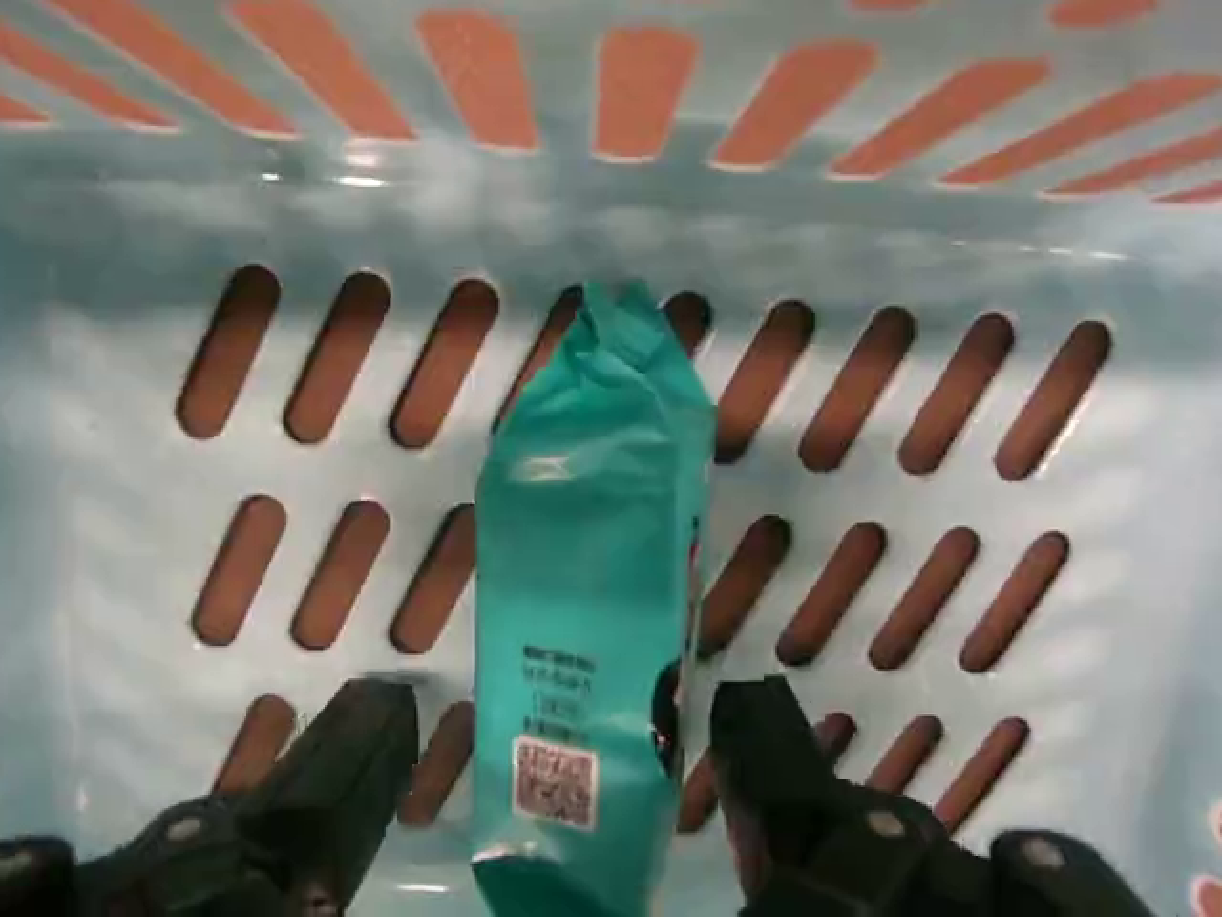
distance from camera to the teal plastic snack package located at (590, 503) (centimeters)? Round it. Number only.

12

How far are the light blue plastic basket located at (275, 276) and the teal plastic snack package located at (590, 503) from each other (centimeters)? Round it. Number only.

8

